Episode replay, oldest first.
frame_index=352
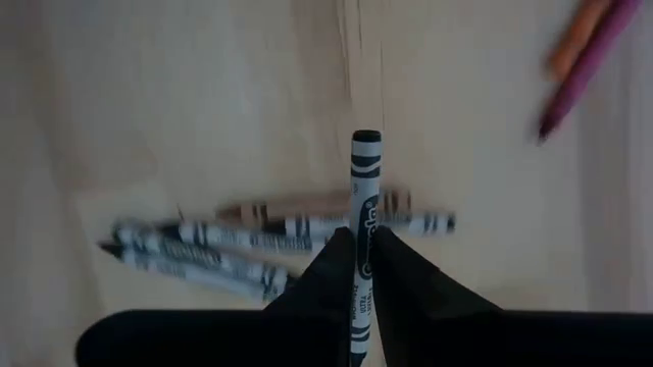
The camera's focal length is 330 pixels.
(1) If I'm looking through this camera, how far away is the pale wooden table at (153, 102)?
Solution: 144 mm
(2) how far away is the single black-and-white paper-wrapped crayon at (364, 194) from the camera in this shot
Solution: 96 mm
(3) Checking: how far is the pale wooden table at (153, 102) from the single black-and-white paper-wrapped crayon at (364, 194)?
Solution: 108 mm
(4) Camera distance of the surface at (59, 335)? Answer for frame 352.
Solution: 157 mm
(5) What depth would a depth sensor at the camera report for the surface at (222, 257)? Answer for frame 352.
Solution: 149 mm
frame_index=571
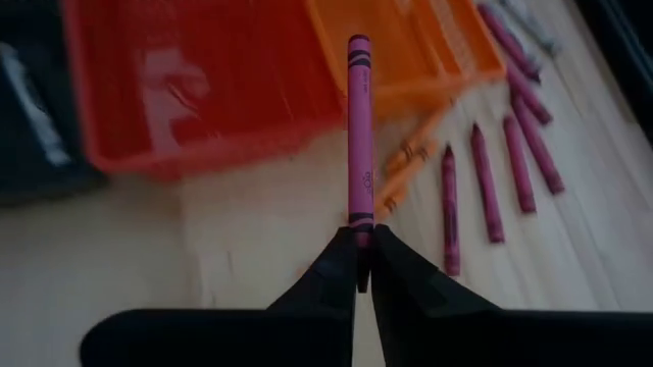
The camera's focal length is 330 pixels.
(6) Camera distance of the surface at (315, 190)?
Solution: 204 mm
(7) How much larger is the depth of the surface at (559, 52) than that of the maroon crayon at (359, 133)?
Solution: 194 mm
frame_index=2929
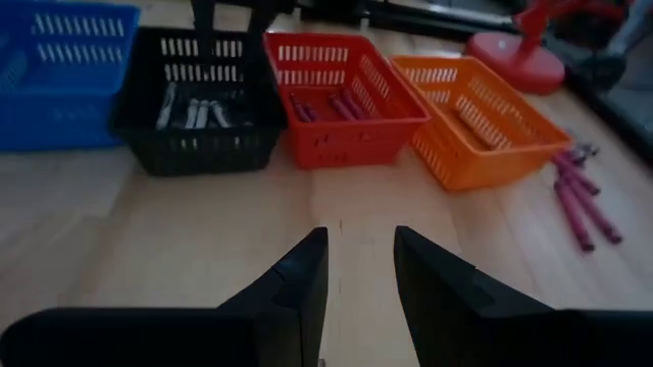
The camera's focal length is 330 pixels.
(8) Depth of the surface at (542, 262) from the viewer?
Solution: 249 mm
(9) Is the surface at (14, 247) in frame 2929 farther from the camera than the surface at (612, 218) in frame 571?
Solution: no
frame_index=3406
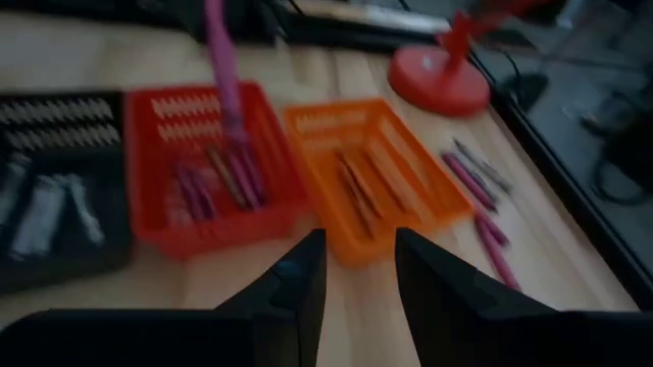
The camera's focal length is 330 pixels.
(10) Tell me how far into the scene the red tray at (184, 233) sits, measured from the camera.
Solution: 205 mm
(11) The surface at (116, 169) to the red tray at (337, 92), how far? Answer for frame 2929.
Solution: 224 mm
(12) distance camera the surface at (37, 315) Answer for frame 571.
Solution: 152 mm
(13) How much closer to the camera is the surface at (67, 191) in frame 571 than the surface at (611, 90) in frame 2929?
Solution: 351 mm
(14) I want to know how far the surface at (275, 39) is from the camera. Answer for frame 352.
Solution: 144 mm
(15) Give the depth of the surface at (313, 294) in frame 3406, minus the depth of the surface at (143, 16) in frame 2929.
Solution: -350 mm
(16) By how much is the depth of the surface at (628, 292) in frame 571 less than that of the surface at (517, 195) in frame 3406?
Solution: 128 mm
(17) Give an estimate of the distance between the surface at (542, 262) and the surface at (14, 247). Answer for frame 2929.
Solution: 351 mm
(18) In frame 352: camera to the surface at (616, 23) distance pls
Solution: 148 mm
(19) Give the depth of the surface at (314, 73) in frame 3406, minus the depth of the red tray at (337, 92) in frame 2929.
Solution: 83 mm
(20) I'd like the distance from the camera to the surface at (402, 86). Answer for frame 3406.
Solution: 442 mm
